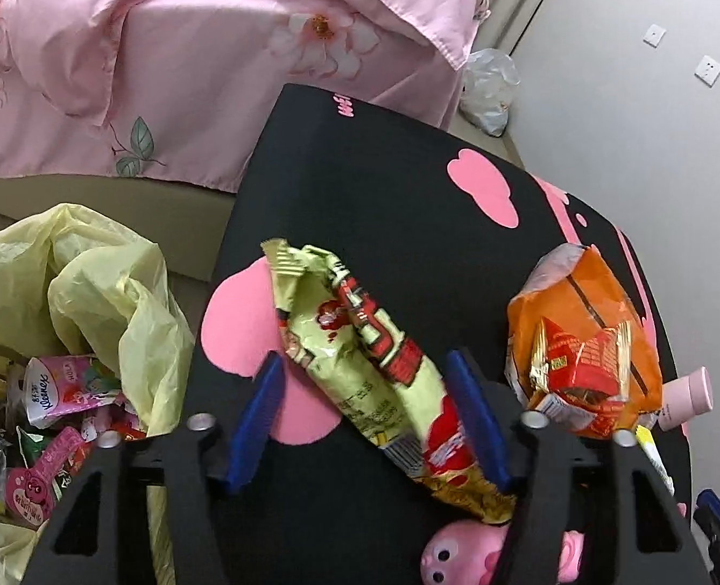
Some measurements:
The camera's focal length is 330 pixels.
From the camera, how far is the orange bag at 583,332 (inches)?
6 inches
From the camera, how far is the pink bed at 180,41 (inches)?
9 inches
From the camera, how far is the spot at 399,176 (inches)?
9 inches
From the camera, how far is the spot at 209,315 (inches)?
5 inches
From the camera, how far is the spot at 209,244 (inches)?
20 inches
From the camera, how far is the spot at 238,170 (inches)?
15 inches
